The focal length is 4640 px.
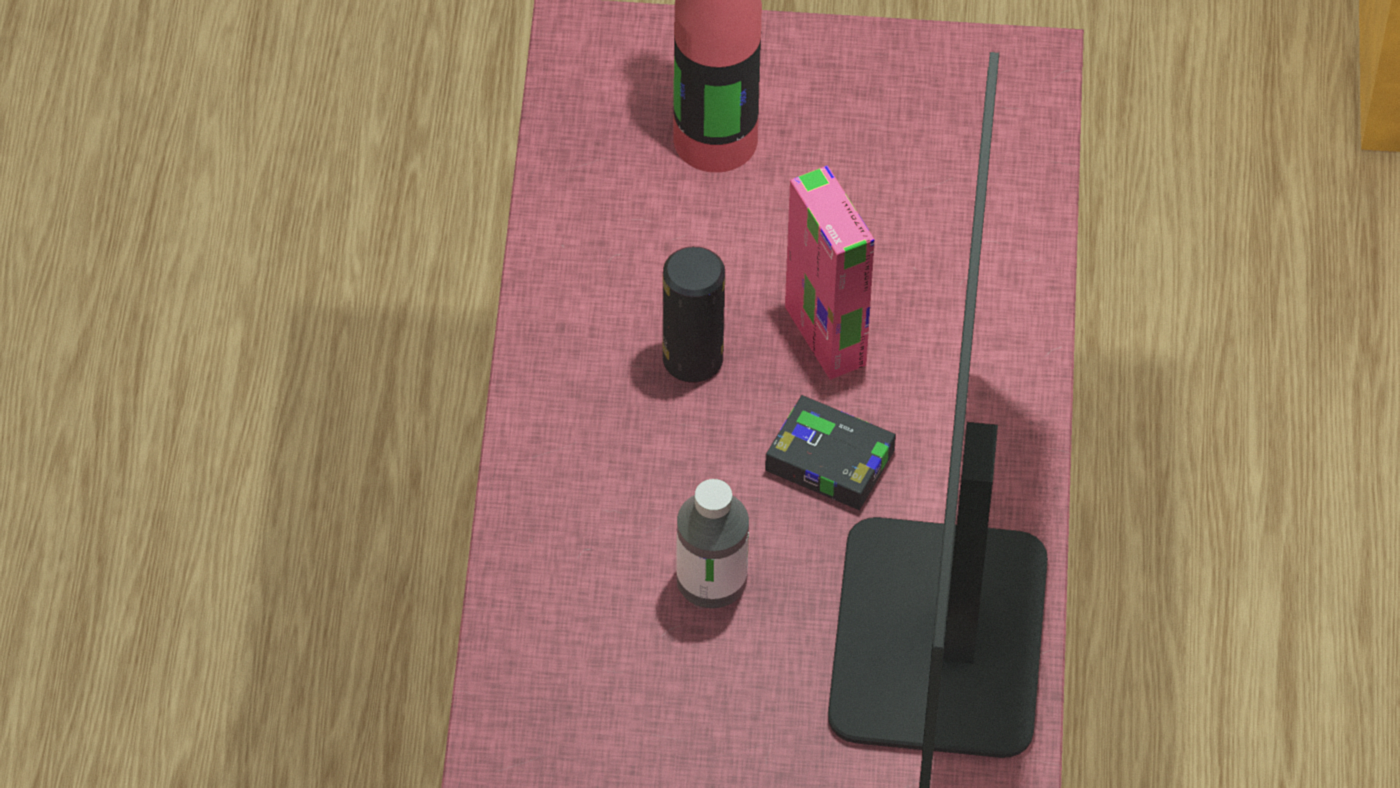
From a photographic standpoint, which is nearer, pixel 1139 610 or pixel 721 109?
pixel 721 109

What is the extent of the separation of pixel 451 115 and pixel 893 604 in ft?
5.390

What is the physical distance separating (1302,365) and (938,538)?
1.362 meters

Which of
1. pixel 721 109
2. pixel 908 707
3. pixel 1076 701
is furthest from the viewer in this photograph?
pixel 1076 701

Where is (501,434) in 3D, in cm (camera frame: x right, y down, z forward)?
(-17.0, 3.5, 398.3)

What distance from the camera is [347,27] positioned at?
5.449 metres

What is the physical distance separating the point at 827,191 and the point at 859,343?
0.516ft

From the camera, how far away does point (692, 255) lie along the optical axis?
392.7 centimetres

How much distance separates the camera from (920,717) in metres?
3.813

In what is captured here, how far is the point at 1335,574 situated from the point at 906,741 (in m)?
1.333

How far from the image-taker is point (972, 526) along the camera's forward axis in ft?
12.060

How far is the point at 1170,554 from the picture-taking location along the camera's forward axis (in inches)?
198.31

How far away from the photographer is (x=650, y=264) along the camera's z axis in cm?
408.8

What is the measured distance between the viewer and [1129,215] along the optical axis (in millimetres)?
5301

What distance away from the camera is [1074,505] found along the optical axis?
199.71 inches

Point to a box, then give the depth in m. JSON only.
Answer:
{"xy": [830, 452], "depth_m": 3.943}

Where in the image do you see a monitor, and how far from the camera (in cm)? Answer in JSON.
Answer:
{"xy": [978, 598], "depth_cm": 376.1}

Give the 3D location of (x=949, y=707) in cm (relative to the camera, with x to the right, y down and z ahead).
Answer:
(20.5, 25.8, 381.9)

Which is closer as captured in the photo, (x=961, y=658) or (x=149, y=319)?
(x=961, y=658)
